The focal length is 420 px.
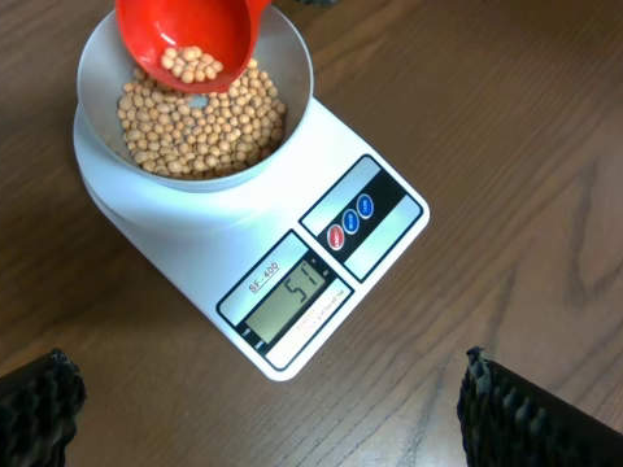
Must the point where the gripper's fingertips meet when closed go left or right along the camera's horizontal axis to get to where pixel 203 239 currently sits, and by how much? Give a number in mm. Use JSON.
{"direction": "left", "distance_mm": 56}

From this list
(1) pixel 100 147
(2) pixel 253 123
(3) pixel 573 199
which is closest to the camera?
(1) pixel 100 147

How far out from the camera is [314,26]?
1.092 feet

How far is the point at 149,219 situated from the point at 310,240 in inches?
3.81

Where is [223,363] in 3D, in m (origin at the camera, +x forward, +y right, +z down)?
(0.254, -0.054, 0.080)

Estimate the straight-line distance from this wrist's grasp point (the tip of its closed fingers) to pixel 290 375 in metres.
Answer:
0.157

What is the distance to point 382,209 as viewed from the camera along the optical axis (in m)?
0.280

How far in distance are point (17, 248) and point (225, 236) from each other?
0.135 m

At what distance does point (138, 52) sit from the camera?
0.639 ft

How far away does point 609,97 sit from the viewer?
0.356 meters

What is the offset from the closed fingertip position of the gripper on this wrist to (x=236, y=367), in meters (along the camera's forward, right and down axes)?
(0.160, -0.037, 0.048)

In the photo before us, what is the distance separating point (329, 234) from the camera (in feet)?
0.878

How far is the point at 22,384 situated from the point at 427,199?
10.77 inches

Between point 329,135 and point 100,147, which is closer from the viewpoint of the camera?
point 100,147

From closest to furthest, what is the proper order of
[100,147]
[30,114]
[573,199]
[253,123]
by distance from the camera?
1. [100,147]
2. [253,123]
3. [30,114]
4. [573,199]

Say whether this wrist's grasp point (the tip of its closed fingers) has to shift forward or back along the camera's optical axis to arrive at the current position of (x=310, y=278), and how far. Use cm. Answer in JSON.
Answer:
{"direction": "forward", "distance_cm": 16.4}

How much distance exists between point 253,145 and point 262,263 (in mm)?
70

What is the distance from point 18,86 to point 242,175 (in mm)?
203

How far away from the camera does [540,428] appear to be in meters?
0.078

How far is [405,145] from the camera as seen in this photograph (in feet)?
1.035

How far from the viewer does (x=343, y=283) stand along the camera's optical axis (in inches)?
10.38

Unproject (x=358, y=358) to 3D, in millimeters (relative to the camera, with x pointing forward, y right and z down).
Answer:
(268, 29, 79)

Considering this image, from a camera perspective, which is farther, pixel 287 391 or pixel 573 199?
pixel 573 199

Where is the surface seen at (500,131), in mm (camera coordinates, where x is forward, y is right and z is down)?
(332, 142, -77)

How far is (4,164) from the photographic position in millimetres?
265

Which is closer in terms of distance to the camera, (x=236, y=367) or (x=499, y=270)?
(x=236, y=367)

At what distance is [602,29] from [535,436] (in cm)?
41.7
